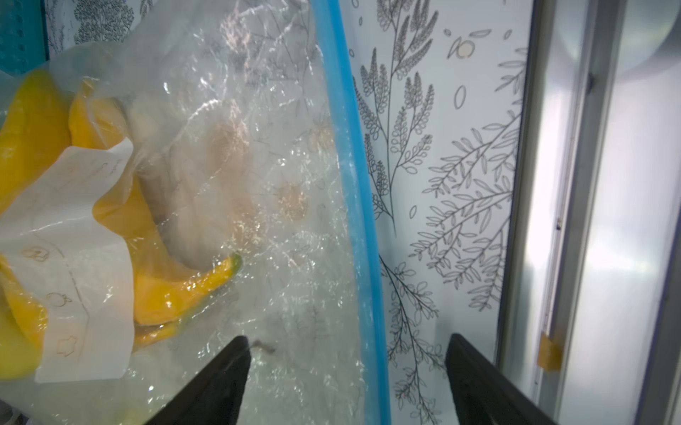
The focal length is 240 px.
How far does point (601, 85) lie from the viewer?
0.082 metres

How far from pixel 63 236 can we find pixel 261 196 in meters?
0.100

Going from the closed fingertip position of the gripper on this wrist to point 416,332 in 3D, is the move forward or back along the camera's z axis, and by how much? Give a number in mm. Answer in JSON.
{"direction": "forward", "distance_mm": 20}

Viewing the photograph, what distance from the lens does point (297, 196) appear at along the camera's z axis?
0.436 ft

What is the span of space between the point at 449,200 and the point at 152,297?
0.172 m

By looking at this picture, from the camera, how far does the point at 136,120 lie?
181mm

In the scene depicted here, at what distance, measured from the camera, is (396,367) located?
0.396ft

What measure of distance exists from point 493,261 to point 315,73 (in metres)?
0.117

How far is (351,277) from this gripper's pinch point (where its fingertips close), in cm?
3.5

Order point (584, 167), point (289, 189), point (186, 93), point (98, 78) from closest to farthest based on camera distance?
point (584, 167)
point (289, 189)
point (186, 93)
point (98, 78)

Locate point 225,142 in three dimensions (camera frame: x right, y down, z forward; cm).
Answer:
(-7.4, -4.0, 14.9)

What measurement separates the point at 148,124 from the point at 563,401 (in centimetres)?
27.9

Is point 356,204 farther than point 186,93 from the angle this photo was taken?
No

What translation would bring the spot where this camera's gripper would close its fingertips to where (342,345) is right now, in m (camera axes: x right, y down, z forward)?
(-0.001, 0.019, 0.037)

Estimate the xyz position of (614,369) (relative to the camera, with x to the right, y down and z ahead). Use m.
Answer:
(0.100, 0.055, 0.088)

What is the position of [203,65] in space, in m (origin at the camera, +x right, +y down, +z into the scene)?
(-0.088, -0.086, 0.150)

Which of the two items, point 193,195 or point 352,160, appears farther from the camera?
point 193,195

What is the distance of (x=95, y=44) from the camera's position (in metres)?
0.193

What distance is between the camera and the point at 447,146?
102mm

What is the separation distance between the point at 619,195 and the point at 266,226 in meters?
0.156

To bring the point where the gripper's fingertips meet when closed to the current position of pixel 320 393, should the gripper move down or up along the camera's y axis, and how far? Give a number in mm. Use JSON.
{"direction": "down", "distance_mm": 51}

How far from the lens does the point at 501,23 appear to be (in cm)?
9.0

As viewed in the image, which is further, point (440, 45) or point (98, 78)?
point (98, 78)

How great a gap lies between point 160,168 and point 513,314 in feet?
0.758

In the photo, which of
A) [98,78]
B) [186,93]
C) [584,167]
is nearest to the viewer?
[584,167]

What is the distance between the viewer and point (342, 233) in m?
0.125

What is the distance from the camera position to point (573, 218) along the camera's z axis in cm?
8.9
